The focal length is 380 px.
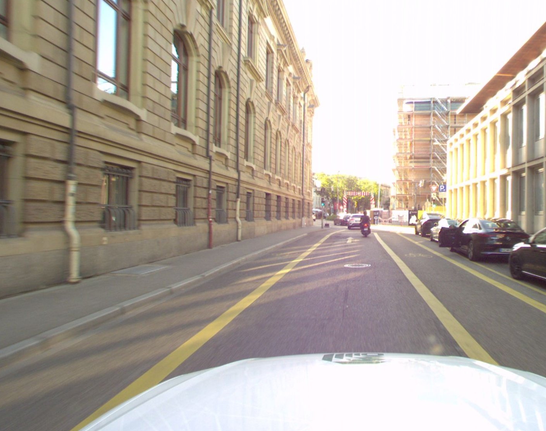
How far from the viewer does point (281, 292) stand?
298 inches

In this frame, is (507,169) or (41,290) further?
(507,169)

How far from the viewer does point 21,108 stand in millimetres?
7301

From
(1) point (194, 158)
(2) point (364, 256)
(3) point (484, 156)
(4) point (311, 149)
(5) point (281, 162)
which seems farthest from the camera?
(4) point (311, 149)

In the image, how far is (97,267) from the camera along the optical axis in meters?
9.17

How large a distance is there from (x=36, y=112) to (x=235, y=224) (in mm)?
11469

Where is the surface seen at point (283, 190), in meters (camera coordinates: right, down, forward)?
(1.08, -1.91, 29.76)

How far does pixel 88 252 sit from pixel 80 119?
276 centimetres

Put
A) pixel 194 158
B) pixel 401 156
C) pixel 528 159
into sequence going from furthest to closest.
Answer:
pixel 401 156 → pixel 528 159 → pixel 194 158

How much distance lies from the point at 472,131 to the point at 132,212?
82.2 ft

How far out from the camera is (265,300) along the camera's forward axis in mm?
7064

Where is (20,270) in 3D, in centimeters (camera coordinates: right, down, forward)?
(-410, 90, 734)

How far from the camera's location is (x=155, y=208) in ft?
38.6

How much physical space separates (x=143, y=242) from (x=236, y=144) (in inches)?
361

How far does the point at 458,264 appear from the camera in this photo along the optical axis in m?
10.5

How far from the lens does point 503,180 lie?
815 inches

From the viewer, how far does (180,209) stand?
13687 millimetres

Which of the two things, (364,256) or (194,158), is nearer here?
(364,256)

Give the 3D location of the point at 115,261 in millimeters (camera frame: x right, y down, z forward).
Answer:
(-3567, 1052, 9819)

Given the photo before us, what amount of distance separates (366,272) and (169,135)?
7.41 m

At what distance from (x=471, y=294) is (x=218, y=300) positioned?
4712 mm

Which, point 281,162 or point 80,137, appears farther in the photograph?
point 281,162

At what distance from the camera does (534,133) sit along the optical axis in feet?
55.3
